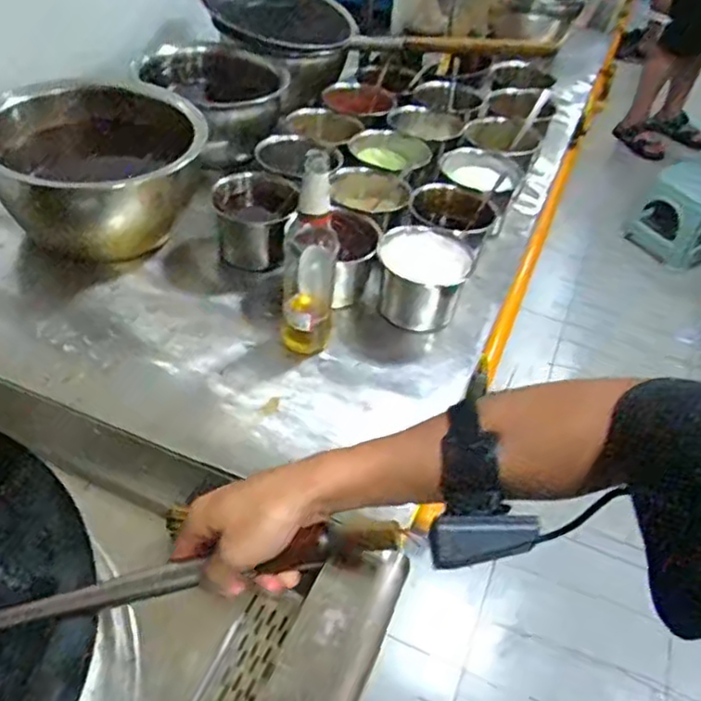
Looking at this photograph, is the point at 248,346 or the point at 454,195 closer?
the point at 248,346

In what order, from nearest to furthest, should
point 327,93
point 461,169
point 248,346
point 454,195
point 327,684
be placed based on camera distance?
1. point 327,684
2. point 248,346
3. point 454,195
4. point 461,169
5. point 327,93

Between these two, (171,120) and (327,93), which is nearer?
(171,120)

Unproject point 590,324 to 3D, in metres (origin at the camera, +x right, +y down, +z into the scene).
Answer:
(0.694, -0.077, 2.039)

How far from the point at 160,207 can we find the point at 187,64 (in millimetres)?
321

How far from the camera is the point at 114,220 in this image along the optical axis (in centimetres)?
95.7

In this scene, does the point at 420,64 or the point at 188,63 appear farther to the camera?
the point at 420,64

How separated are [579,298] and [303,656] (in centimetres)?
161.7

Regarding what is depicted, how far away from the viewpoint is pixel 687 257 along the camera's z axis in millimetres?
2126

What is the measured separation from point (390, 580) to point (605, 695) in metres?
0.916

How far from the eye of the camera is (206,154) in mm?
1169

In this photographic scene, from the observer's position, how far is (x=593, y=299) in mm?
2032

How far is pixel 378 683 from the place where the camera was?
1333 mm

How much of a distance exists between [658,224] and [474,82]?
3.797 feet

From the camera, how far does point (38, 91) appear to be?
0.943 m

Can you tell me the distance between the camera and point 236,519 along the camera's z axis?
1.481ft

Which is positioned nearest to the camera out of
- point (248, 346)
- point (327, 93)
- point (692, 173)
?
point (248, 346)

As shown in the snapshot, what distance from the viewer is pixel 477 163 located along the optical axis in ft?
3.670

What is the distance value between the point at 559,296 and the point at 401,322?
46.26 inches

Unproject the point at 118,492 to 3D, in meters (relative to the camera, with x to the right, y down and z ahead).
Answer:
(-0.261, 0.160, 0.801)

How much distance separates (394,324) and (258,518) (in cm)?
54.6

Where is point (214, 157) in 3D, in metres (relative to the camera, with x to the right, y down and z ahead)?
(-0.224, -0.319, 1.168)

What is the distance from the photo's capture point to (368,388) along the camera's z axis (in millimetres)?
903
